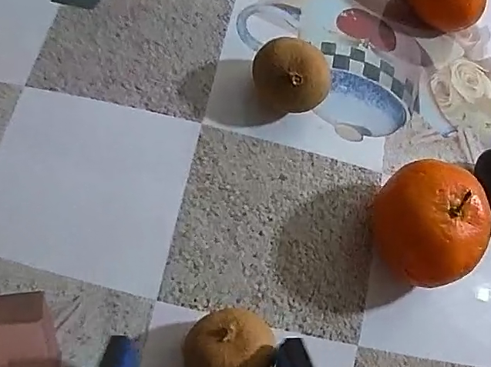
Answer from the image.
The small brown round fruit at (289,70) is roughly 1 inch across.
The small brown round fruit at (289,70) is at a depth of 6 inches.
